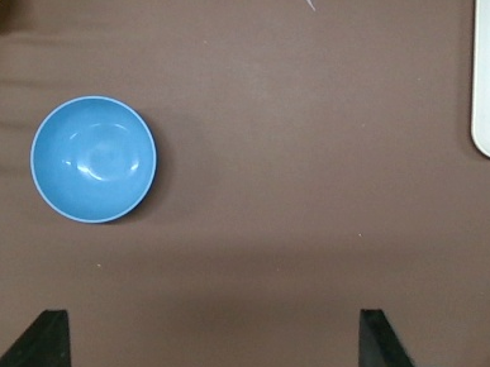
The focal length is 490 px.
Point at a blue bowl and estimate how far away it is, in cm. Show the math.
Pixel: (93, 160)
Opposite edges: (93, 96), (93, 222)
Size in pixels = 222 − 96 = 126 px
True size ≈ 13.5 cm
Depth = focal length × true size / size in pixels = 490 × 13.5 / 126 = 52.5 cm
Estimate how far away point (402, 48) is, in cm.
56.6
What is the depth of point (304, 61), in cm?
56.8
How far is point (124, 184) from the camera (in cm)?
55.5
